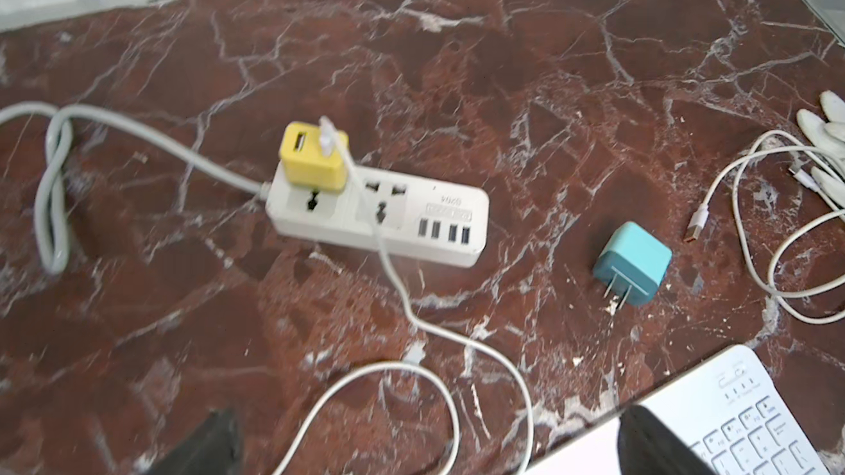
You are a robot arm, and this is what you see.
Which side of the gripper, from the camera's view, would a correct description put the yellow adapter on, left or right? Left
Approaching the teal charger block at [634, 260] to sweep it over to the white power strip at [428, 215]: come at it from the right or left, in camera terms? Right
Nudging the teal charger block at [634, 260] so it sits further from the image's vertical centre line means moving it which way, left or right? Right
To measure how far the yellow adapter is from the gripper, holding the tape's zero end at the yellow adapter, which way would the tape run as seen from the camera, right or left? Right
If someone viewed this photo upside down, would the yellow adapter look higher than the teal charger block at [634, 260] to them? No
